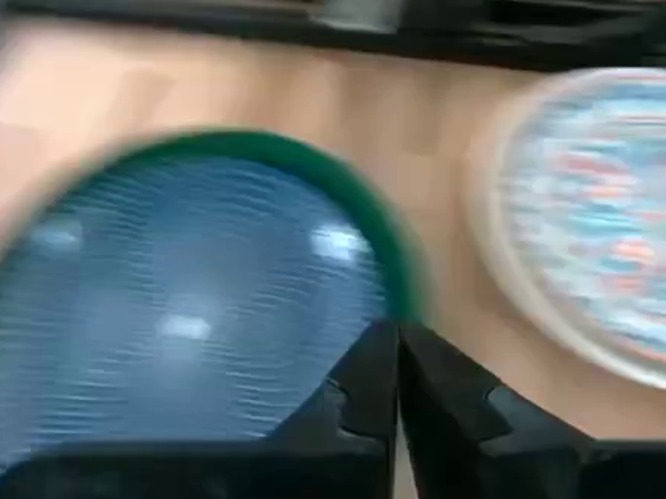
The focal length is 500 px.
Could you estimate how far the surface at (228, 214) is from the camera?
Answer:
31cm
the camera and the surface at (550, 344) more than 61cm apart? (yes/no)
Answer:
no
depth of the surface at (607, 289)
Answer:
27cm
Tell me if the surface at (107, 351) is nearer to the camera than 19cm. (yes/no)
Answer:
no
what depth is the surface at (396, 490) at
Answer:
24cm
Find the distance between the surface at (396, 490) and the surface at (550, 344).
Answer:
11cm
